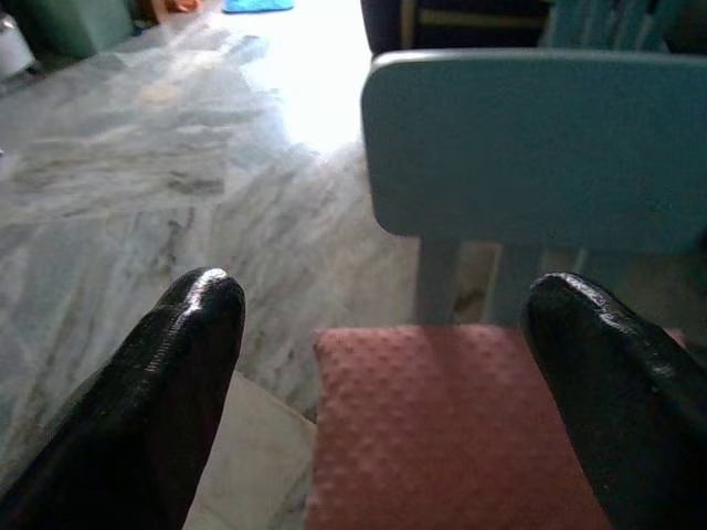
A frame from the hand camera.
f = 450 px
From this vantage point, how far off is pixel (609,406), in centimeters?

Its depth is about 7.4 cm.

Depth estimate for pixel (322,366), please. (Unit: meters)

It's roughly 0.551 m from the lens.

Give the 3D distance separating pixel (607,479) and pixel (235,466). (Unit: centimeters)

I get 88.0 cm.

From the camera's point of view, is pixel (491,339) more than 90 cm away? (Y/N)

N.

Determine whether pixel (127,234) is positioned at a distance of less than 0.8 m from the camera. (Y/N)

N.

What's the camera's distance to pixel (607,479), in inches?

It's 2.9 in away.

